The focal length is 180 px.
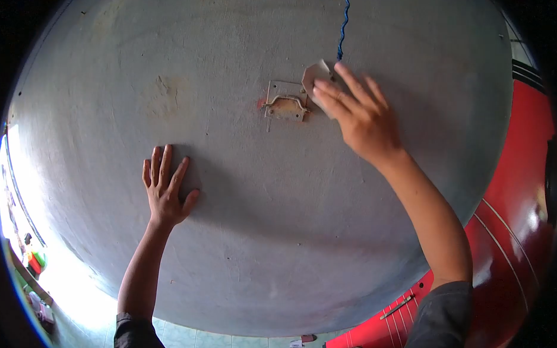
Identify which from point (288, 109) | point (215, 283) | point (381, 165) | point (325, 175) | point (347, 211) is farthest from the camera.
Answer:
point (215, 283)

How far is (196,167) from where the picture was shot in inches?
12.71

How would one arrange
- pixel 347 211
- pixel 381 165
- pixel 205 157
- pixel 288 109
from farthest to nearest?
pixel 347 211 → pixel 205 157 → pixel 288 109 → pixel 381 165

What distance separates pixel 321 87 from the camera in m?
0.25

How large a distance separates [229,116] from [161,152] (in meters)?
0.15

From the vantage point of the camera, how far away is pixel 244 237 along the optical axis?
41.7cm

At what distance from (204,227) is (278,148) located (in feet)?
0.86

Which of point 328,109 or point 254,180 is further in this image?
point 254,180

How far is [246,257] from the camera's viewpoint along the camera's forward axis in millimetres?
459

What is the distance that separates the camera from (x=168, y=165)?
0.30m

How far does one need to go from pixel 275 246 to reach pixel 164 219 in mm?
277

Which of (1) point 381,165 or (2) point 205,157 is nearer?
(1) point 381,165

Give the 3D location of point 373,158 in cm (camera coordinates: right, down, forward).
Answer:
(14.1, -2.4, 24.6)

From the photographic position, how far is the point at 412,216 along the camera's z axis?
0.22m

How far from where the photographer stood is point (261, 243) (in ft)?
1.42

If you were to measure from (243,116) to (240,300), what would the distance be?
698mm

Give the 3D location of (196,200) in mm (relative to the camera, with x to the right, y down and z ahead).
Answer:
(-174, 56, 360)

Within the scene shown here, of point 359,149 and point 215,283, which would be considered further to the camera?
point 215,283

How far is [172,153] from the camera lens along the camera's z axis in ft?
0.97

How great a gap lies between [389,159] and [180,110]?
34.3cm

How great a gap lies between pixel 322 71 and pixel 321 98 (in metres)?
0.05

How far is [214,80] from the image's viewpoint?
0.25 m

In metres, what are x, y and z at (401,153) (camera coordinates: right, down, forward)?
(0.181, -0.032, 0.224)
